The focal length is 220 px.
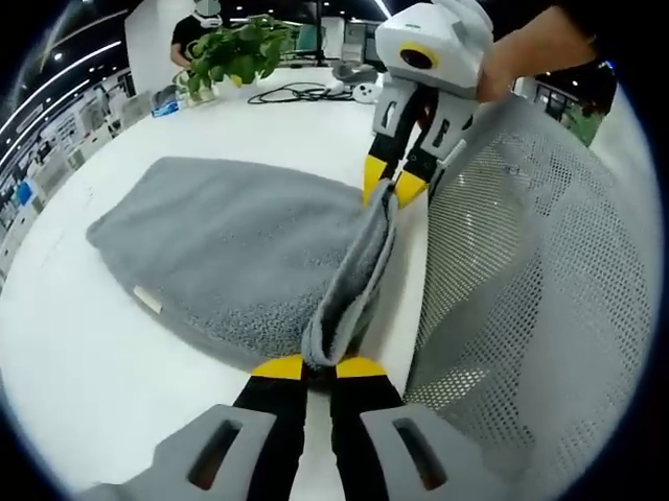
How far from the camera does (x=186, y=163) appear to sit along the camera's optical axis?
0.24 m

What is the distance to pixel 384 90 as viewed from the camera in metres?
0.16

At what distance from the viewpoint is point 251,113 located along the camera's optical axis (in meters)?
0.42

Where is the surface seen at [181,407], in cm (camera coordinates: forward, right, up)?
(9.8, -10.0, -10.4)

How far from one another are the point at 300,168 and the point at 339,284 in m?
0.18

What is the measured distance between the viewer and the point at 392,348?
13.5 cm

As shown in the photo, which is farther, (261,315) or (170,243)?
(170,243)

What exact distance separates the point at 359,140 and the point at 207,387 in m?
0.36

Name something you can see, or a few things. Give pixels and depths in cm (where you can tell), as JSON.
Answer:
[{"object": "potted plant", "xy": [227, 54]}, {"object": "white round desk", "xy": [94, 376]}, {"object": "grey towel", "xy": [240, 251], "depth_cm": 16.0}, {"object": "black cable", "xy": [299, 92]}]

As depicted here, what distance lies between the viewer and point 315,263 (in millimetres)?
156

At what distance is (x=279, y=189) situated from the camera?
20.7 cm

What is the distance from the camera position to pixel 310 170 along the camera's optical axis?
0.837 feet

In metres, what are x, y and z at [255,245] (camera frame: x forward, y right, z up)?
(0.164, -0.056, 0.007)

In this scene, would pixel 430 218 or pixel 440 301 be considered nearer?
pixel 440 301

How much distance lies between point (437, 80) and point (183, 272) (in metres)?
0.25

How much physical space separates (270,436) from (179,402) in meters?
0.11

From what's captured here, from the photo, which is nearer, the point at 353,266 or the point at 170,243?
the point at 353,266

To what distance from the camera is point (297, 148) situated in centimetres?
29.2
